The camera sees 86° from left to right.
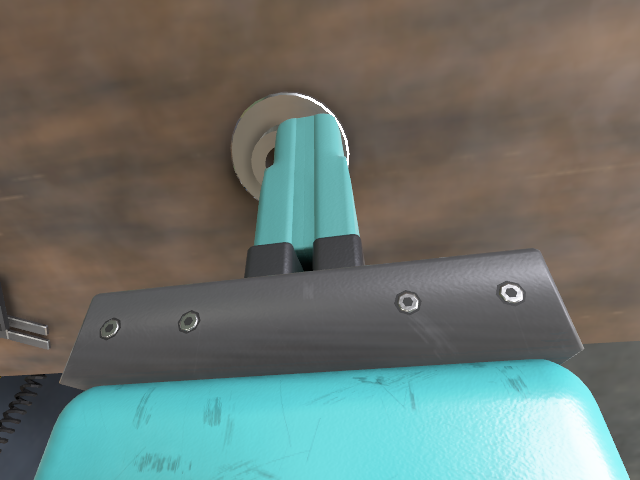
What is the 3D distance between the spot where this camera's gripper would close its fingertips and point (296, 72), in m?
0.114

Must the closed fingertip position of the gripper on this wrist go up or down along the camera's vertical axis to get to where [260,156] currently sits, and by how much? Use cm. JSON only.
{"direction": "up", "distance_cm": 2.1}

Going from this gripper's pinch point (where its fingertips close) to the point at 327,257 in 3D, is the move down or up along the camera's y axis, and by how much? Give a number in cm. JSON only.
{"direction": "down", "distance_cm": 3.4}

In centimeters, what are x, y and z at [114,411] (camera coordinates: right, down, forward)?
(-3.7, 3.1, 6.1)

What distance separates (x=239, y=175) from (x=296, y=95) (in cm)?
6.6

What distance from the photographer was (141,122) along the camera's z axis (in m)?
0.236

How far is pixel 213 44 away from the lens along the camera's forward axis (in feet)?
0.690

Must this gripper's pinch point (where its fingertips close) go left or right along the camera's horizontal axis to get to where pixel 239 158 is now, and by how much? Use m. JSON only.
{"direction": "left", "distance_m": 0.053}

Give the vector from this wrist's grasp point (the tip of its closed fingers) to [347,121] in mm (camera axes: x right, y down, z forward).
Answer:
(19, -47, 97)

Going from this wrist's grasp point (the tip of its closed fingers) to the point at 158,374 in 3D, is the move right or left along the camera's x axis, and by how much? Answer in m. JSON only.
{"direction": "left", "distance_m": 0.029}

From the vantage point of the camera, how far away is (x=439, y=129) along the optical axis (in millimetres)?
223

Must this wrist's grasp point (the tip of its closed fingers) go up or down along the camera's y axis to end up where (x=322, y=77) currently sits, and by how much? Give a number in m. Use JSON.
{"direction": "up", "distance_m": 0.071}

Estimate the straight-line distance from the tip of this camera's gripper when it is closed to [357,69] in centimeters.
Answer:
11.4

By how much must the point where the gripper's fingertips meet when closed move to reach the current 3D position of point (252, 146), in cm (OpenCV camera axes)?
(-4.3, -3.2, 10.0)

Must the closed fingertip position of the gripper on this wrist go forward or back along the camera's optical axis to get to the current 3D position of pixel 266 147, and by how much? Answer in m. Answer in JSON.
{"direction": "forward", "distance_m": 0.081}

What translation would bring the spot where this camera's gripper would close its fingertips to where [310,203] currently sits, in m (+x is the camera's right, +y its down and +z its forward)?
(-0.001, 0.021, -0.037)

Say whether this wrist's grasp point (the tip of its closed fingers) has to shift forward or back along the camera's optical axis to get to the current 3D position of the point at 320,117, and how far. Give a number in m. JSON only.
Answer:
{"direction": "back", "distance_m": 0.019}

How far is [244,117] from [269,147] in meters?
0.030

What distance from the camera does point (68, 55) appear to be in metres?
0.220

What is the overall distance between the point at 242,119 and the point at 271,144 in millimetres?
31
